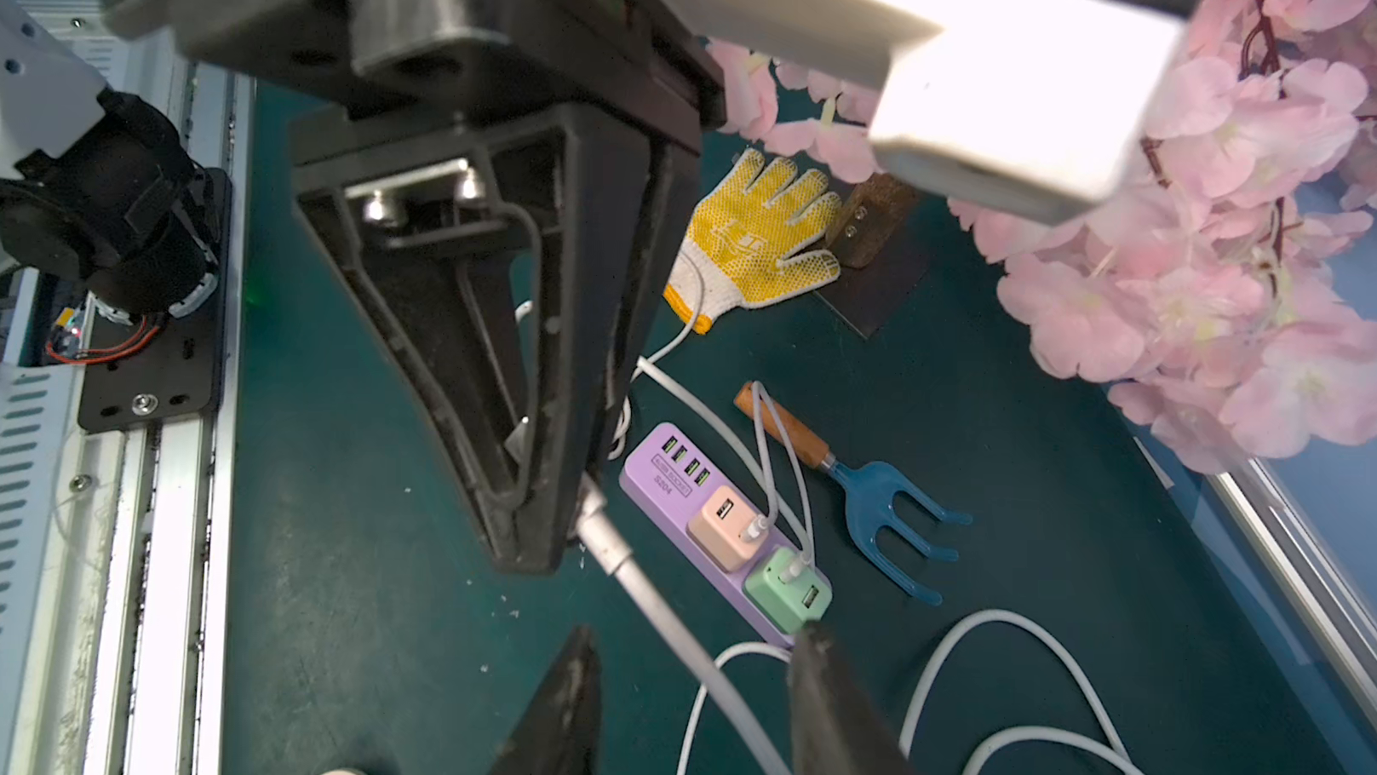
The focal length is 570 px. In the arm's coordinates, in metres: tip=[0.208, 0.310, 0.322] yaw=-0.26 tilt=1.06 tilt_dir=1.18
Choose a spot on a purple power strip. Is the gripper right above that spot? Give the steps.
Purple power strip: pixel (664, 491)
Spot straight below the gripper: (574, 717)
Offset right in the picture ~ 0.045 m
Offset up in the picture ~ 0.125 m
Picture right, in the arm's axes = (cos(yaw), sin(yaw)) = (cos(-0.26), sin(-0.26)) = (0.966, -0.257)
Picture up, in the arm's axes = (-sin(yaw), cos(yaw)) = (0.257, 0.966)
Move = offset right * picture right + offset up * picture up = 0.045 * (0.966, -0.257) + 0.125 * (0.257, 0.966) = (0.076, 0.109) m
New position = tip + move = (0.208, 0.310) + (0.076, 0.109) = (0.284, 0.419) m
Length of the move = sqrt(0.076**2 + 0.109**2) = 0.133 m
Lined up (within 0.02 m)? 0.133 >= 0.02, so no
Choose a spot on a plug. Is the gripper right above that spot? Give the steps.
Plug: pixel (795, 601)
Spot straight below the gripper: (574, 717)
Offset right in the picture ~ 0.120 m
Offset up in the picture ~ 0.055 m
Picture right, in the arm's axes = (cos(yaw), sin(yaw)) = (cos(-0.26), sin(-0.26)) = (0.966, -0.257)
Picture up, in the arm's axes = (-sin(yaw), cos(yaw)) = (0.257, 0.966)
Move = offset right * picture right + offset up * picture up = 0.120 * (0.966, -0.257) + 0.055 * (0.257, 0.966) = (0.130, 0.022) m
New position = tip + move = (0.208, 0.310) + (0.130, 0.022) = (0.338, 0.332) m
Length of the move = sqrt(0.130**2 + 0.022**2) = 0.132 m
Lined up (within 0.02 m)? 0.132 >= 0.02, so no
